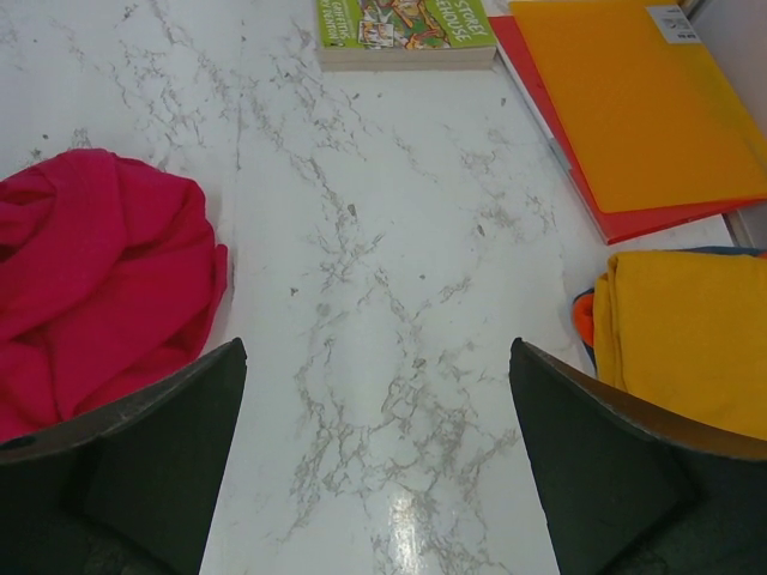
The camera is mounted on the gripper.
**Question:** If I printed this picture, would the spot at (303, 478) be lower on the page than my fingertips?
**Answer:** Yes

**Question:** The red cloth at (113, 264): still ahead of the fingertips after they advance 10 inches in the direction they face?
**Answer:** No

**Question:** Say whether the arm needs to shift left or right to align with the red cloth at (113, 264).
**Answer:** Left

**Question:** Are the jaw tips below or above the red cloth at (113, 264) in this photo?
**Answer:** Below

